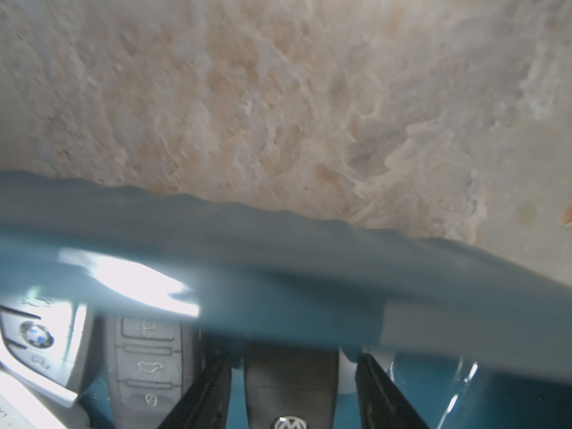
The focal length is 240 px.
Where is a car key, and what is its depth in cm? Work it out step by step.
Position in the image: (152, 349)
Edge pixels: (108, 373), (198, 373)
Apparent span = 198 - 108 = 90 px
Physical span: about 3.0 cm
Depth = focal length * physical span / apparent span = 240 * 3.0 / 90 = 8.0 cm
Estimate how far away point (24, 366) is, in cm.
8.8
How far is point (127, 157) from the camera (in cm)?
8.3
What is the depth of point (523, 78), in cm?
7.3
